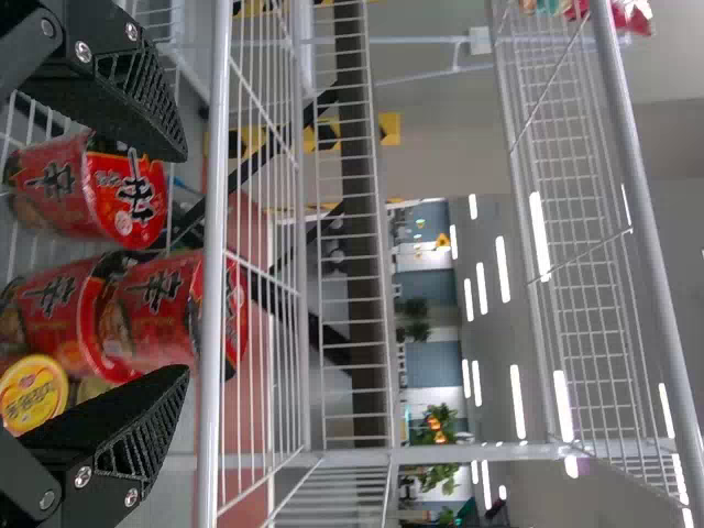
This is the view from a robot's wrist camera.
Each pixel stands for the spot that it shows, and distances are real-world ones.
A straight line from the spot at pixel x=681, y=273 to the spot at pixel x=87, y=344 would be 9 feet long.
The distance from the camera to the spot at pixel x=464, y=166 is 6 feet.
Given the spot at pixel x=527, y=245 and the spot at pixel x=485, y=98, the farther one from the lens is the spot at pixel x=485, y=98.
